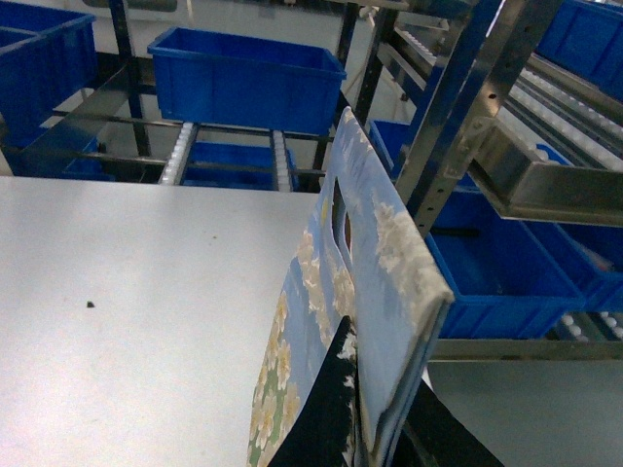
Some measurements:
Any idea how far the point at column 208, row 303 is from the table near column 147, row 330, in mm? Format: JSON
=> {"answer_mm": 78}
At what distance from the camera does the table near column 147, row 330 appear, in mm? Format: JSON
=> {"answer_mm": 463}
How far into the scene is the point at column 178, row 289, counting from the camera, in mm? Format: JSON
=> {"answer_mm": 510}
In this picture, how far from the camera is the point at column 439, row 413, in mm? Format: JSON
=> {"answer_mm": 66}
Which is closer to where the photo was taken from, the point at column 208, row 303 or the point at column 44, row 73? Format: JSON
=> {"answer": "point at column 208, row 303"}
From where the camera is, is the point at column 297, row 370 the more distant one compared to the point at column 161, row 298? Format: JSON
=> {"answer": false}
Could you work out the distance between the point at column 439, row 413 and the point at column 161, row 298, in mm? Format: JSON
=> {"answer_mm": 486}
